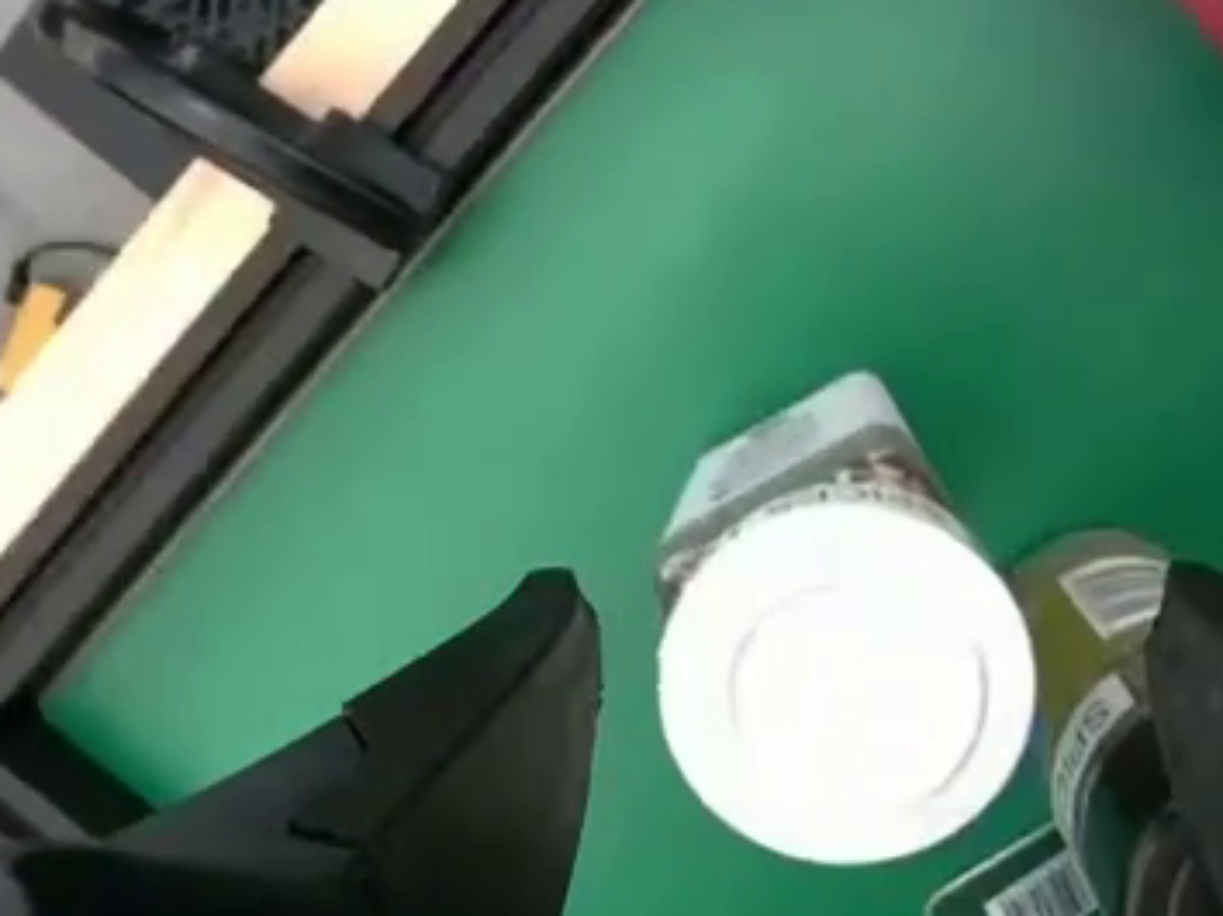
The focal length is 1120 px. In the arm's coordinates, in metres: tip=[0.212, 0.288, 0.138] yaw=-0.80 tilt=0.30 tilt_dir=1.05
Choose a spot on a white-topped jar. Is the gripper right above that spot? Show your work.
White-topped jar: pixel (841, 661)
Going straight down, the gripper lands at: (869, 574)
Gap right in the picture ≈ -0.003 m
Gap up in the picture ≈ -0.011 m
Picture right, in the arm's axes = (cos(yaw), sin(yaw)) = (cos(-0.80), sin(-0.80)) = (0.697, -0.717)
Picture up, in the arm's axes = (-sin(yaw), cos(yaw)) = (0.717, 0.697)
Move = gap right × picture right + gap up × picture up = -0.003 × (0.697, -0.717) + (-0.011) × (0.717, 0.697) = (-0.010, -0.006) m
New position = tip + move = (0.212, 0.288) + (-0.010, -0.006) = (0.202, 0.282) m
Distance to move = √((-0.010)² + (-0.006)²) = 0.012 m
Lined up (within 0.02 m)? 0.012 < 0.02, so yes
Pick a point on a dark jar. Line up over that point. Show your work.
Dark jar: pixel (1086, 630)
Going straight down, the gripper lands at: (869, 574)
Gap right in the picture ≈ 0.038 m
Gap up in the picture ≈ -0.020 m
Picture right, in the arm's axes = (cos(yaw), sin(yaw)) = (cos(-0.80), sin(-0.80)) = (0.697, -0.717)
Picture up, in the arm's axes = (-sin(yaw), cos(yaw)) = (0.717, 0.697)
Move = gap right × picture right + gap up × picture up = 0.038 × (0.697, -0.717) + (-0.020) × (0.717, 0.697) = (0.012, -0.041) m
New position = tip + move = (0.212, 0.288) + (0.012, -0.041) = (0.224, 0.247) m
Distance to move = √(0.012² + (-0.041)²) = 0.043 m
Lined up already (within 0.02 m)? 0.043 ≥ 0.02, so no
